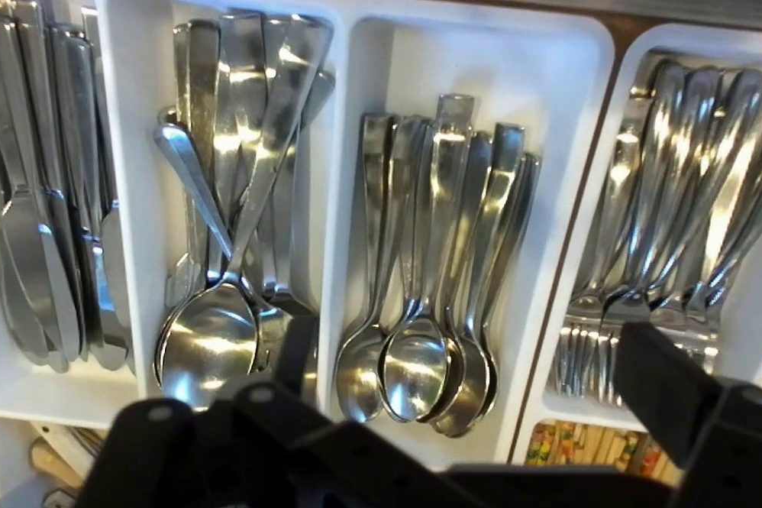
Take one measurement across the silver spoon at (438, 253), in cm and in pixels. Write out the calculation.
Real size ≈ 19.6 cm
Opposite edges: (411, 419), (465, 96)
Size in pixels = √((465 - 411)² + (419 - 96)²) = 327 px
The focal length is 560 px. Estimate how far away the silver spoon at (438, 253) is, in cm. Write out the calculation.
Depth = focal length × real size / size in pixels = 560 × 19.6 / 327 = 33.6 cm
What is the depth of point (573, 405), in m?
0.345
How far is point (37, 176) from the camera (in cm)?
33.6
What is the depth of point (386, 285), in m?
0.345
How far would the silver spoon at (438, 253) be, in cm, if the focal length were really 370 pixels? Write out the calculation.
Depth = focal length × real size / size in pixels = 370 × 19.6 / 327 = 22.2 cm
